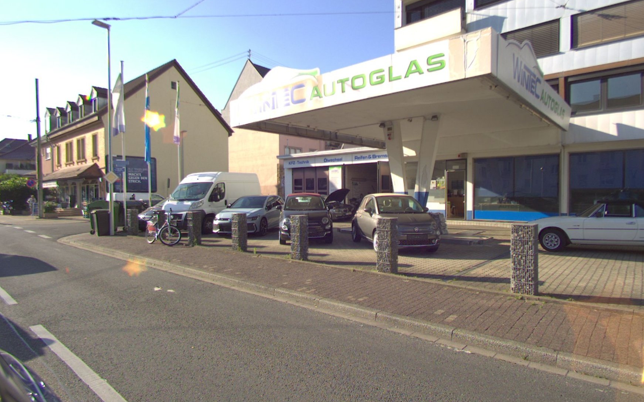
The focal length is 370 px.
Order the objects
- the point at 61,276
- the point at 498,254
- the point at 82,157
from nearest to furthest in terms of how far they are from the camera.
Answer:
the point at 61,276 → the point at 498,254 → the point at 82,157

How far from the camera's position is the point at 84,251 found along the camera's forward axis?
1146 centimetres

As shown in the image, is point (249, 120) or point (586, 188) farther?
point (586, 188)

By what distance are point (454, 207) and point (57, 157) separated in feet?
125

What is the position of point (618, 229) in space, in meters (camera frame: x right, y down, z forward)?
(6.79, 0.64, 8.37)

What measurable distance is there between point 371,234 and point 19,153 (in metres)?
73.6

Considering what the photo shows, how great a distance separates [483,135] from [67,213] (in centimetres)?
3216

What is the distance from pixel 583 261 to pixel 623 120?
26.2 feet

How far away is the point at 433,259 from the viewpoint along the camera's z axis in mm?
8182

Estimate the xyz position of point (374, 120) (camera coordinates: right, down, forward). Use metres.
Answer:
(1.83, -2.74, 12.82)

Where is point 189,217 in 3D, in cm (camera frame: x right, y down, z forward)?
(-410, 50, 1148)

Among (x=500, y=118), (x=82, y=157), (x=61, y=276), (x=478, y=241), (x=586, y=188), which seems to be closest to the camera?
(x=61, y=276)

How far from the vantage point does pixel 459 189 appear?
73.3ft

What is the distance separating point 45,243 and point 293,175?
48.6ft

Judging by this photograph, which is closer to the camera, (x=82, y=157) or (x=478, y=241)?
(x=478, y=241)

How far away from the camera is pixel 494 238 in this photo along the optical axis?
11393 millimetres

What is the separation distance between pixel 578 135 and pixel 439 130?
592 cm

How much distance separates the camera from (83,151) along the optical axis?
104ft

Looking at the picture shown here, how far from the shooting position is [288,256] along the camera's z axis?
8973 millimetres

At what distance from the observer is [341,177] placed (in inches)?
893

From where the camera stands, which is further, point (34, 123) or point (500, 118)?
point (34, 123)

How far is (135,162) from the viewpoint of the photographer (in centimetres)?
3007

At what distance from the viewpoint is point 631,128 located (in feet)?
41.1
